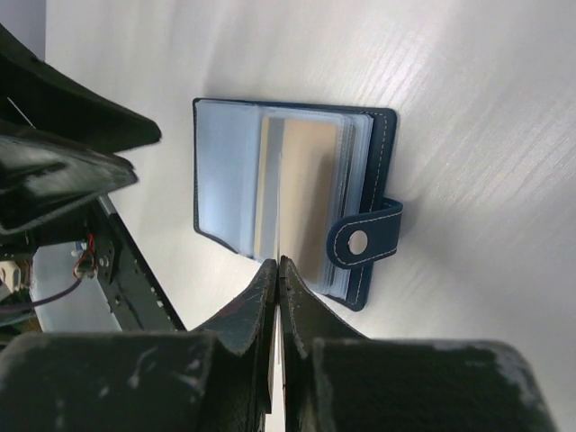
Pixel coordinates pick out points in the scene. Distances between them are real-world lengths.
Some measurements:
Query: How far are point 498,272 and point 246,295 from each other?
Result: Roughly 10.3 centimetres.
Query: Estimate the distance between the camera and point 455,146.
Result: Roughly 14.4 centimetres.
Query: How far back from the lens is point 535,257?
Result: Roughly 13.0 centimetres.
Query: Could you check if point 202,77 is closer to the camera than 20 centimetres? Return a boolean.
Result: False
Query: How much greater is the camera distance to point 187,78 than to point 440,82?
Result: Roughly 13.0 centimetres.
